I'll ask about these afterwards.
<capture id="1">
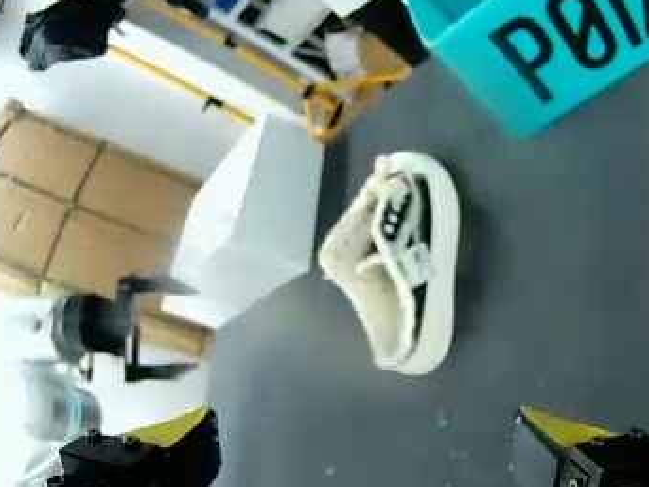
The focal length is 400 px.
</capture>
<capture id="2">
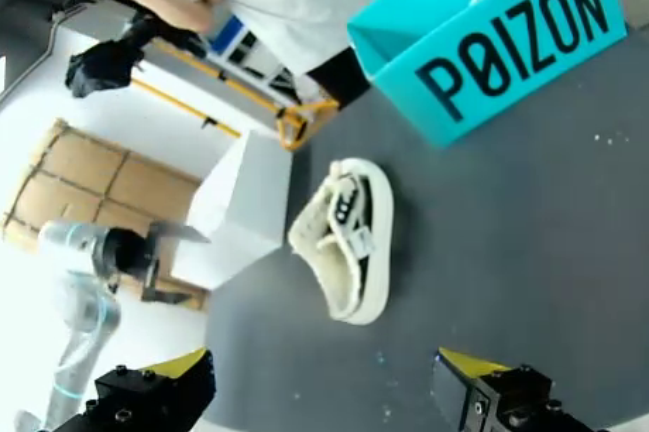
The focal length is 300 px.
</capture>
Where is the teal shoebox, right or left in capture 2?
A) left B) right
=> B) right
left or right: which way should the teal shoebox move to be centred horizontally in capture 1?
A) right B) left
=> B) left
